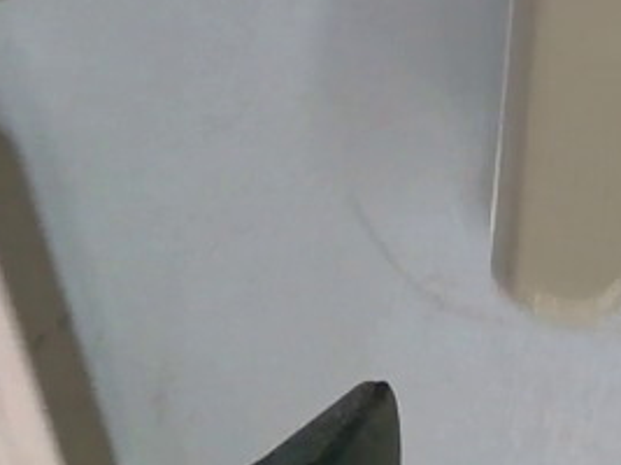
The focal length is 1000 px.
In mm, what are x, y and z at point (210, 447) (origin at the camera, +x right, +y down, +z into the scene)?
(-26, 58, 284)

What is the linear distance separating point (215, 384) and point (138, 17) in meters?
0.10

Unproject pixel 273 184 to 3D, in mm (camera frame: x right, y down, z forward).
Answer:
(-8, -12, 260)

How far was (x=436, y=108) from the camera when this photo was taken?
0.25 meters

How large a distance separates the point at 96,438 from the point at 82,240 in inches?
2.01

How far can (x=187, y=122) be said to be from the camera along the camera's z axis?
260mm

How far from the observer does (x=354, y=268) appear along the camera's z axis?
0.26 metres

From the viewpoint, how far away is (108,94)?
0.858 ft

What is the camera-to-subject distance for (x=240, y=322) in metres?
0.27

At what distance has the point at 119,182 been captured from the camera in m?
0.27

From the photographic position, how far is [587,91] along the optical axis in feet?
0.62

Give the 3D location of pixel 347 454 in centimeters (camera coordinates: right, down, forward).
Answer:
(0.4, 2.5, 11.4)

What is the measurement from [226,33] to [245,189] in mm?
38

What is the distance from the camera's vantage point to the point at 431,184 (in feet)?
0.82

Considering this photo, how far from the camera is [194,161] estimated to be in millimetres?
262

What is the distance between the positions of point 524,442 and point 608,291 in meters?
0.09
